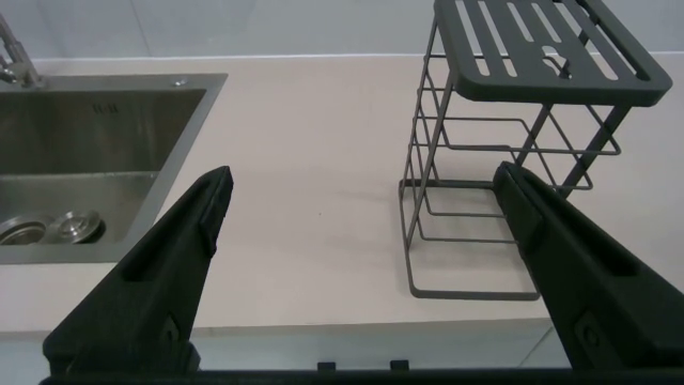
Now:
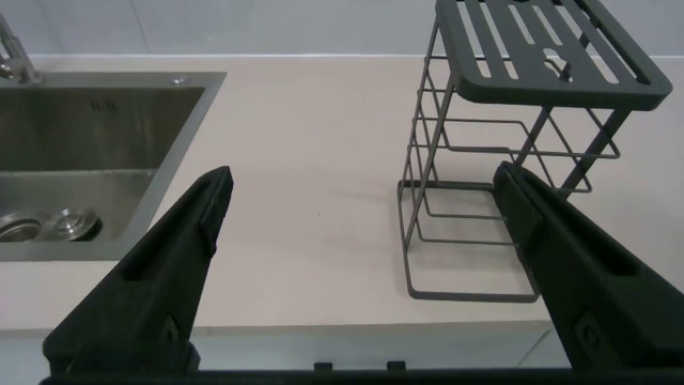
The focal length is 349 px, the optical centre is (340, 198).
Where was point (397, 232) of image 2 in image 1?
[398, 231]
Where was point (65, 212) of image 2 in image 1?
[69, 215]
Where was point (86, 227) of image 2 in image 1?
[89, 229]
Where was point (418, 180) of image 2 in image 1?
[419, 179]
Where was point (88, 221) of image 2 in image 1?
[91, 224]
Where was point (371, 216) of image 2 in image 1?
[372, 216]
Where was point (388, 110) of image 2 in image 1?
[389, 110]
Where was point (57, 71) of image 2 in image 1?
[59, 74]
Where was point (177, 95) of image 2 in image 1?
[178, 97]
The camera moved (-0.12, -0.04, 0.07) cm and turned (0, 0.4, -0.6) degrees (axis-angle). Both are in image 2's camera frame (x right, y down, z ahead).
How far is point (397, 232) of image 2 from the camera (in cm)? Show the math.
Same point in image 1: (398, 231)
Lens distortion: small
Corrected for the turn = (398, 231) rotated by (0, -0.4, 0.6) degrees = (395, 232)
Disparity in x = 395 - 397 = -2 px, too small to triangulate
Depth by eye ≈ 37.0 cm
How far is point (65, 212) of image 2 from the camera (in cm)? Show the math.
Same point in image 1: (69, 215)
Lens distortion: small
Corrected for the turn = (69, 215) rotated by (0, -0.4, 0.6) degrees = (65, 212)
Disparity in x = 65 - 65 = 0 px, too small to triangulate
Depth by eye ≈ 56.5 cm
